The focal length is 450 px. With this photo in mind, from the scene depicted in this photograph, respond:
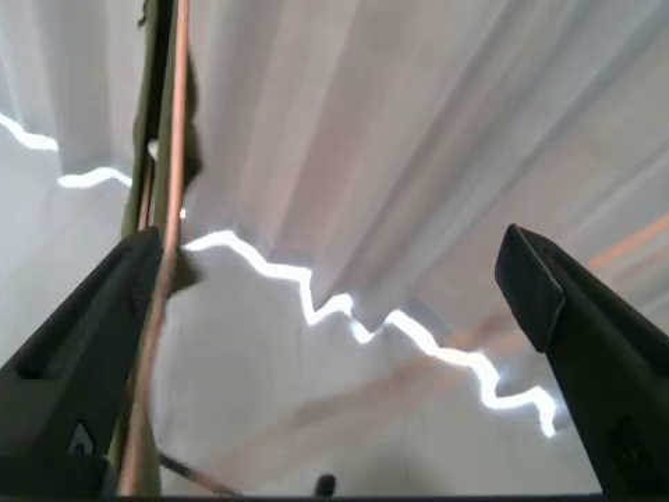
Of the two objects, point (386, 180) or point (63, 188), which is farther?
point (63, 188)

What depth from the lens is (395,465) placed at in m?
1.118

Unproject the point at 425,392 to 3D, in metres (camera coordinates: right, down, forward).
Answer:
(0.248, 0.386, 1.253)

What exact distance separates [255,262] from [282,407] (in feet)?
1.335

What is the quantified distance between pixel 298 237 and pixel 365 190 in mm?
265

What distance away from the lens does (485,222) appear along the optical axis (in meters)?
0.951

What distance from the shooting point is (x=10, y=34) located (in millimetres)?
1003

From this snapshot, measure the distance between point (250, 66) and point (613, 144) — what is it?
2.178 feet

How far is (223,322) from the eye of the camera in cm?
116.5

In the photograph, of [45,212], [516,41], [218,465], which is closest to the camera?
[516,41]

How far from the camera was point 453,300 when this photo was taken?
1.173 meters

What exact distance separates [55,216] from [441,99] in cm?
102.2

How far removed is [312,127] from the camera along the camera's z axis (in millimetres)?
924

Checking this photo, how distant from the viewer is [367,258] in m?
1.138

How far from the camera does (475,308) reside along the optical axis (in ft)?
3.823

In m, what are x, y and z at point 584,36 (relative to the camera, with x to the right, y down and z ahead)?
(0.359, -0.308, 0.672)

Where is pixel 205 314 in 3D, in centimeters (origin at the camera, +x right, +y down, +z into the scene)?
(-33.7, 16.5, 116.0)

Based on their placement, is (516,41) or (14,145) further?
(14,145)

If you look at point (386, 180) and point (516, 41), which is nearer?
point (516, 41)

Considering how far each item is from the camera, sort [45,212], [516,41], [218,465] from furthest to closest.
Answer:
[45,212] > [218,465] > [516,41]

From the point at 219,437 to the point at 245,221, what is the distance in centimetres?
55.3

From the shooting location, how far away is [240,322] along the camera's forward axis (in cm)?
118.0

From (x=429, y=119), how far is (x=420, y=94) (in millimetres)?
50
